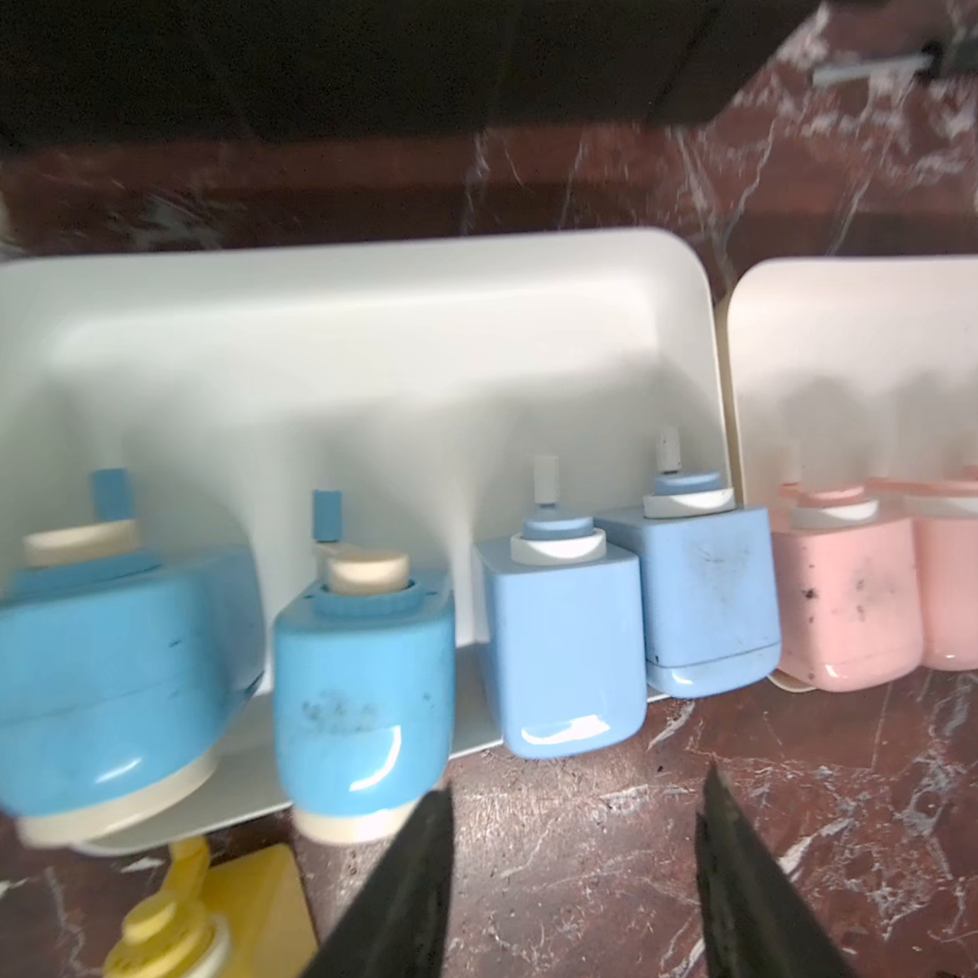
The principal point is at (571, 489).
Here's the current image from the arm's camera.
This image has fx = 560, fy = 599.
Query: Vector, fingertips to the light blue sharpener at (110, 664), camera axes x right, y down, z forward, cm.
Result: -12.6, -0.7, 5.6
